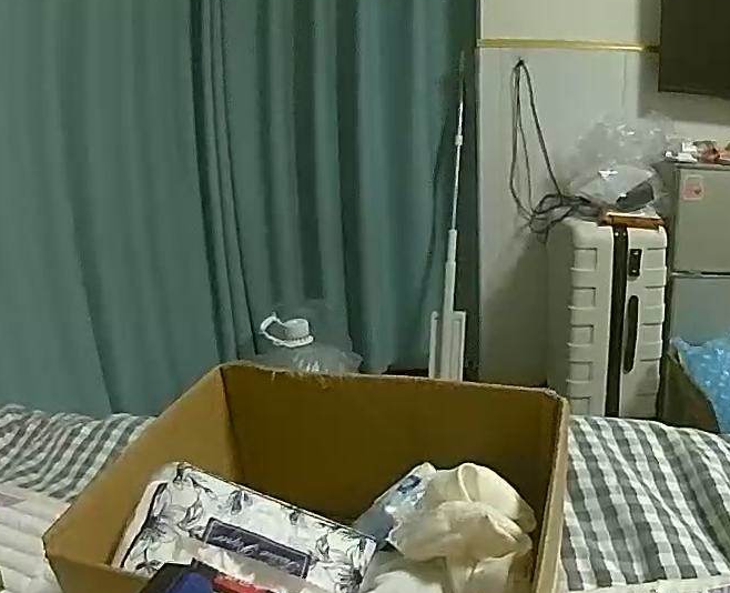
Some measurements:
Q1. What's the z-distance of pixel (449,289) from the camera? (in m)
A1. 2.128 m

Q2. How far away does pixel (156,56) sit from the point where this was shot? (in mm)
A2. 1864 mm

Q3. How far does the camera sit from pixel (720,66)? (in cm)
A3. 181.7 cm

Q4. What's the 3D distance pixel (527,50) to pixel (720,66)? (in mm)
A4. 601 mm

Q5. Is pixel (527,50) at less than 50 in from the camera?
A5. no

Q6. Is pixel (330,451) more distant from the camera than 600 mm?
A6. no

